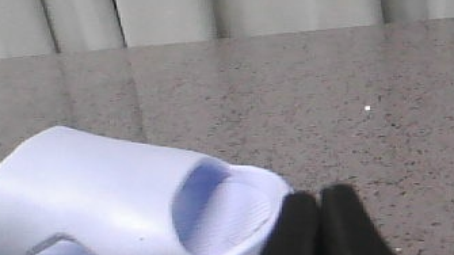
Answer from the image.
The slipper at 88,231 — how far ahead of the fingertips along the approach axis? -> About 12.7 centimetres along the axis.
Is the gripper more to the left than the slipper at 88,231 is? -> no
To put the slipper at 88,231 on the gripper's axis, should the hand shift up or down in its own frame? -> Go down.
